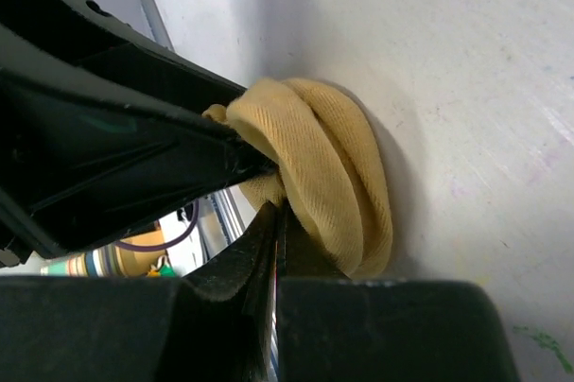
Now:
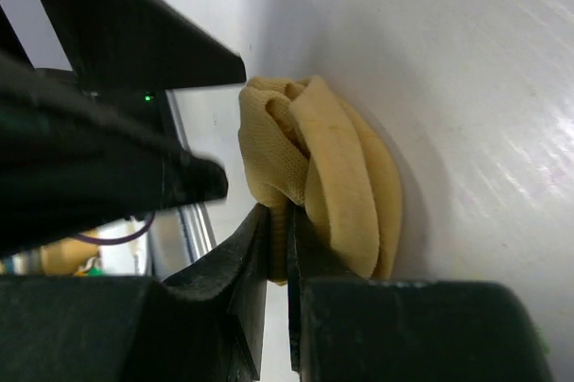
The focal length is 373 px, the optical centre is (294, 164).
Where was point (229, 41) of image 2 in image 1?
[220, 36]
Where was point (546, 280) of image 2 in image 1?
[556, 286]
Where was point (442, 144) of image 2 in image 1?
[422, 128]
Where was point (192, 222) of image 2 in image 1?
[228, 220]
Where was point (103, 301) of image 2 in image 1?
on the gripper
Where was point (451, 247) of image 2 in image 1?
[450, 245]
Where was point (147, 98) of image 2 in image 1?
hidden
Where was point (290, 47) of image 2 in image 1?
[269, 36]
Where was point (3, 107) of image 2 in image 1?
moved
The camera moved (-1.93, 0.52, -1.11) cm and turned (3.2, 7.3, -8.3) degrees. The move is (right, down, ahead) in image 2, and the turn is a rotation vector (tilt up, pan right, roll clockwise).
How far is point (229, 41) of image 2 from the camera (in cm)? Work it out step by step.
In image 1: (220, 36)
Lens distortion: small
With the camera's turn undone = (220, 36) rotated by (-3.2, -7.3, 8.3) degrees = (189, 42)
Shift in x = 189 - 229 = -40 px
Pixels from centre = 189 - 294 = -105 px
Depth = (focal length * move right - pixels from centre * move ahead) / shift = (373 * (-1.93) - (-105) * (-1.11)) / (-40) = (-719.89 - 116.55) / (-40) = -836.44 / (-40) = 20.9 cm
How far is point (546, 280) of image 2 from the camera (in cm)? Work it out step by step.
In image 1: (556, 286)
Lens distortion: small
With the camera's turn undone = (556, 286) rotated by (-3.2, -7.3, 8.3) degrees = (475, 331)
Shift in x = 475 - 546 = -71 px
Pixels from centre = 475 - 294 = 181 px
Depth = (focal length * move right - pixels from centre * move ahead) / shift = (373 * (-1.93) - 181 * (-1.11)) / (-71) = (-719.89 - (-200.91)) / (-71) = -518.98 / (-71) = 7.3 cm
